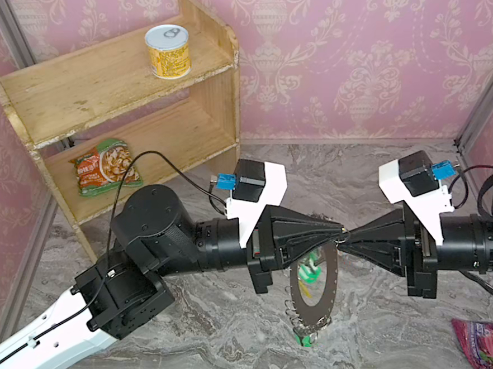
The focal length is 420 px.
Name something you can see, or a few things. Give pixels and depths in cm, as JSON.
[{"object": "yellow tin can", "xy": [169, 47], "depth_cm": 70.1}]
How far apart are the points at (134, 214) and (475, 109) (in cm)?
110.8
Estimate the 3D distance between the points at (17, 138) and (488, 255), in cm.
63.0
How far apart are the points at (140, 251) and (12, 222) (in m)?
0.765
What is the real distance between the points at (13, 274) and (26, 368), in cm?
69.9
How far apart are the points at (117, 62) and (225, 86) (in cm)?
21.5
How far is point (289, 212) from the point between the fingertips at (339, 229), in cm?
5.8
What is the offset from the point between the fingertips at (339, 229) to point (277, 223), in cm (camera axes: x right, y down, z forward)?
-6.9, -0.8, -2.0
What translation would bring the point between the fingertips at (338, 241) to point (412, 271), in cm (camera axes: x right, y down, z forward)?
7.0, 2.5, -3.7
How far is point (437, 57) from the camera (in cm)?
105.1
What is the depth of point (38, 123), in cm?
67.1
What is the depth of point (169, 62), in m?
0.713
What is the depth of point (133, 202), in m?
0.402
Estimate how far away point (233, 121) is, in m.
0.898
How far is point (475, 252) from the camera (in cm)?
40.6
